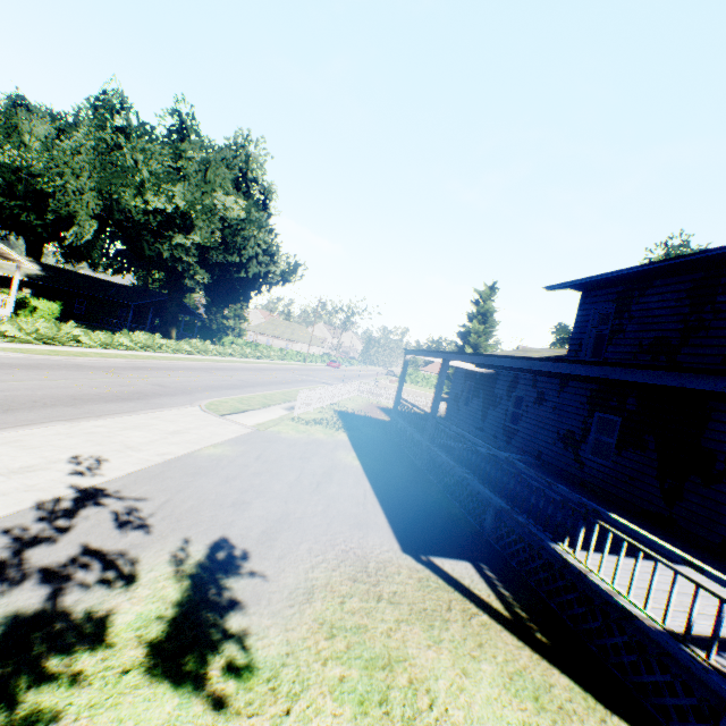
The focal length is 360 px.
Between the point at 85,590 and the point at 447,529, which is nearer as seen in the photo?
the point at 85,590

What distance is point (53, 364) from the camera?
16656mm

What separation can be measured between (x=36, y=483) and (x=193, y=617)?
443 cm

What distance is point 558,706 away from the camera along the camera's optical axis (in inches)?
172

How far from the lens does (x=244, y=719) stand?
3410 millimetres

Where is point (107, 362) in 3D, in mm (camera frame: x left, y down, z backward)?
(14490, -32, -20562)

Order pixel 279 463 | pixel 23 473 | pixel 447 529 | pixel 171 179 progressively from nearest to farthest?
pixel 23 473, pixel 447 529, pixel 279 463, pixel 171 179

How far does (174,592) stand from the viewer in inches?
187

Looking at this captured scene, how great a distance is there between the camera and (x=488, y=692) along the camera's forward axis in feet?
14.2

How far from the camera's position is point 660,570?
22.1 feet

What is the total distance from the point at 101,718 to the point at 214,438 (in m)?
8.62

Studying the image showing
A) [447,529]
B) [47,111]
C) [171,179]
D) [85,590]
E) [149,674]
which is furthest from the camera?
[47,111]

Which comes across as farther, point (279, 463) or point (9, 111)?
point (9, 111)

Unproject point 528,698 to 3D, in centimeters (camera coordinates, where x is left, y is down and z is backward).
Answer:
(-199, 404, -438)

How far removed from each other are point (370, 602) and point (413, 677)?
1.25 metres

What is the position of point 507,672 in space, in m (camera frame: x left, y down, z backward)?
(-1.88, 4.01, -4.71)

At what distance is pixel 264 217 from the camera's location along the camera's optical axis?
108ft

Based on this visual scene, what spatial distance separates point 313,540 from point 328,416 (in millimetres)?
12593

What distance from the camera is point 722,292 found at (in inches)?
371

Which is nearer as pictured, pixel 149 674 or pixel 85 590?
pixel 149 674

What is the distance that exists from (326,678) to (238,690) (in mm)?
937

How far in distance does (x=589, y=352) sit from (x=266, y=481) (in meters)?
12.3

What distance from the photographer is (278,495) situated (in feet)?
27.6
